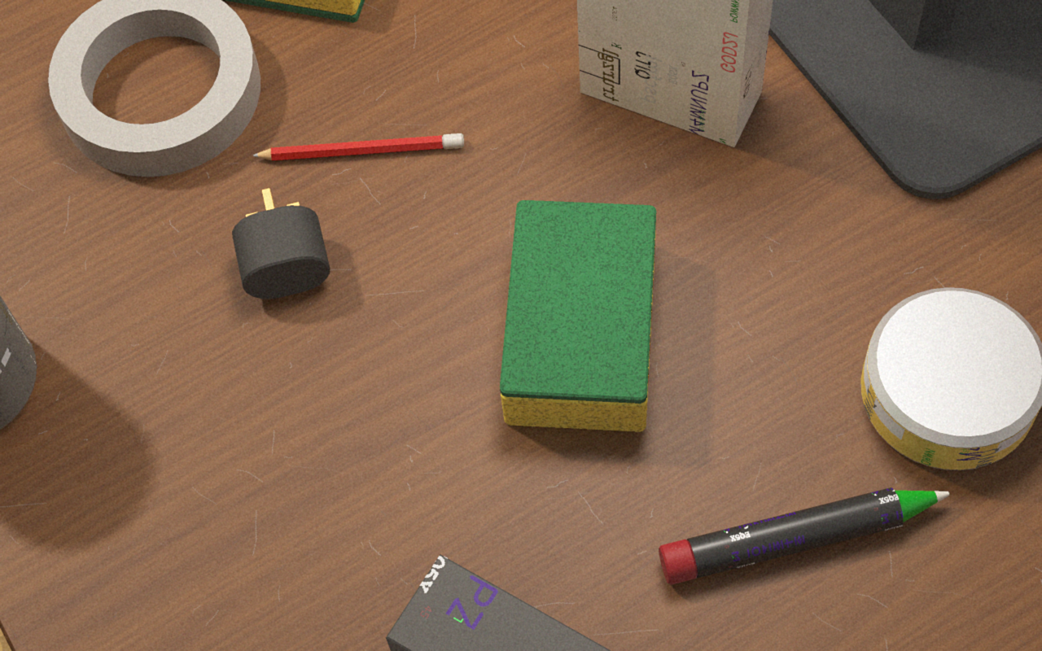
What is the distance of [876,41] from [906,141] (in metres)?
0.066

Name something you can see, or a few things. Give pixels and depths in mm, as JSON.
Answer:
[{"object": "marker", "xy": [792, 533], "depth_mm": 823}, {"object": "sponge", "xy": [579, 316], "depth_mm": 858}]

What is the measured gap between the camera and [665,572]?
0.827 meters

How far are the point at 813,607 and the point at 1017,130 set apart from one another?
0.284 m

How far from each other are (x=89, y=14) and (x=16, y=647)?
13.89 inches

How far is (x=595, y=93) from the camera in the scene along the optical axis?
95.9 centimetres

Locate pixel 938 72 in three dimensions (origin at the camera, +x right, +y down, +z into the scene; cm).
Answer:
(22.3, -13.5, 94.8)

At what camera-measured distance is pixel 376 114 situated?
966mm

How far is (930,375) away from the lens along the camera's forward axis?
2.750 feet

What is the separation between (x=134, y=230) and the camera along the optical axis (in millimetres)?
939

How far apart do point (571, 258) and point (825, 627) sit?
0.215 m

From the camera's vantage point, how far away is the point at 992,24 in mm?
961

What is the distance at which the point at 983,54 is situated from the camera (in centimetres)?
95.2

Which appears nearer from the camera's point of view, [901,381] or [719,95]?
[901,381]

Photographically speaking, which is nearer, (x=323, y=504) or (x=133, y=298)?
(x=323, y=504)

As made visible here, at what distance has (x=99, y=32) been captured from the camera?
3.187 ft

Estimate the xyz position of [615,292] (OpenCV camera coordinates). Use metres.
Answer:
(0.046, -0.016, 0.863)
